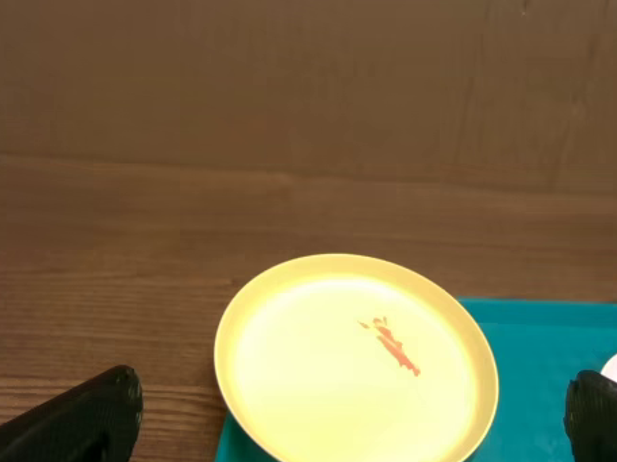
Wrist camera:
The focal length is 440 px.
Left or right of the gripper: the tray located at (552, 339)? Right for the tray located at (552, 339).
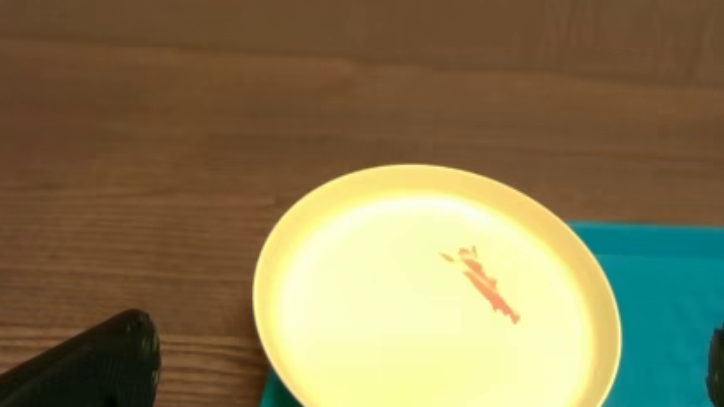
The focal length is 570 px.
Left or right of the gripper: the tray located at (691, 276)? Right for the tray located at (691, 276).
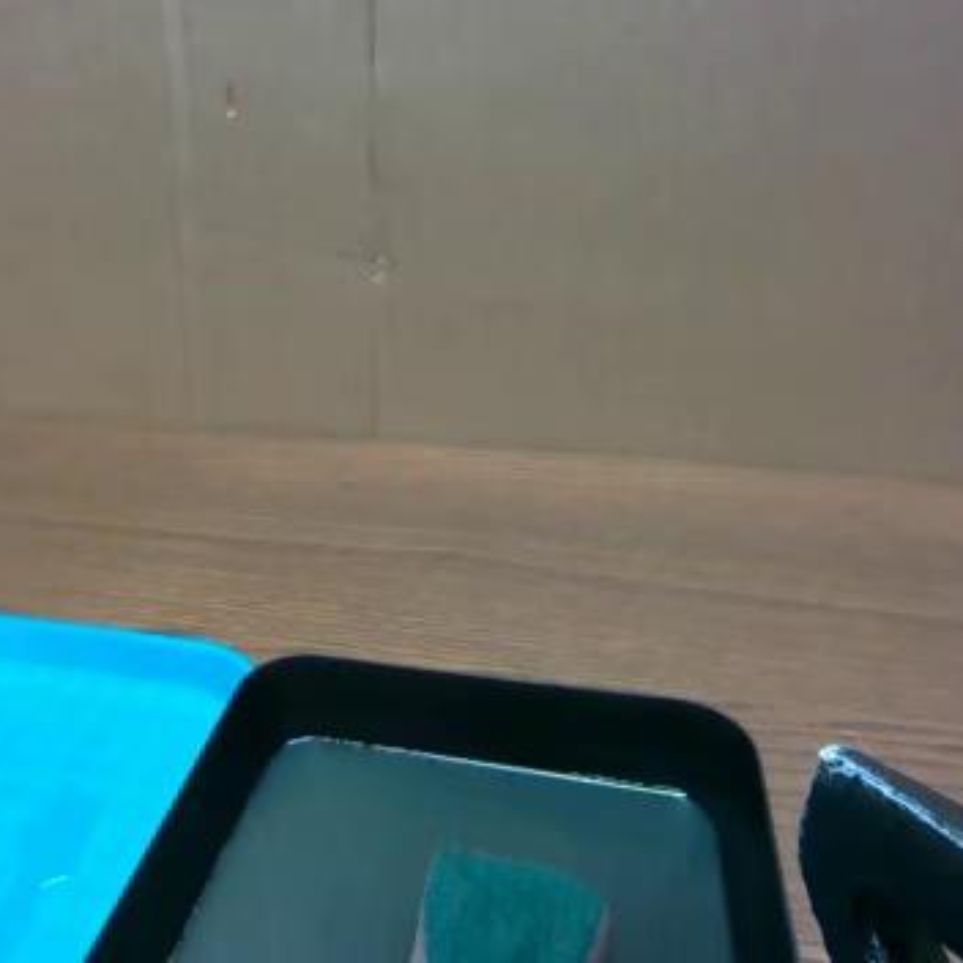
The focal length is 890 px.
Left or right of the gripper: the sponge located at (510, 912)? Right for the sponge located at (510, 912).
